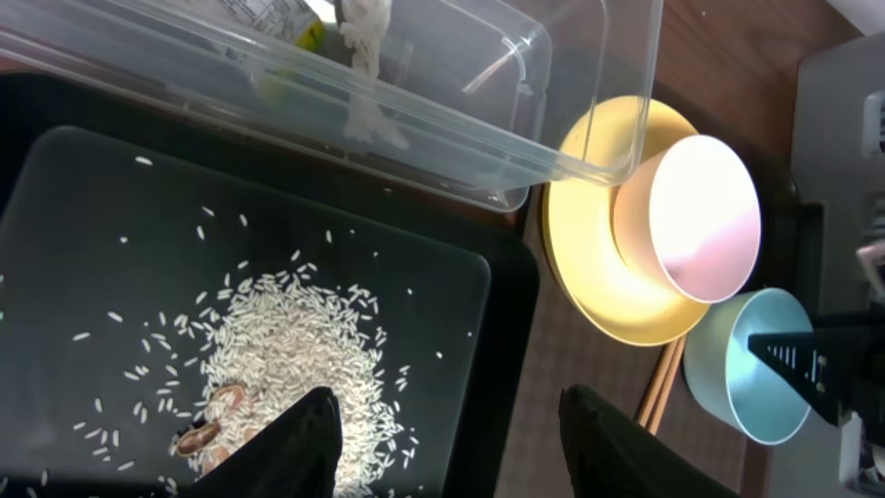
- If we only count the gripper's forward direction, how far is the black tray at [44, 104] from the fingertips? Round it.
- 13 centimeters forward.
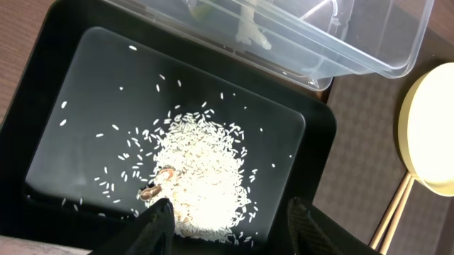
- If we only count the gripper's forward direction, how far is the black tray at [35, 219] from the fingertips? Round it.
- 6 centimeters forward.
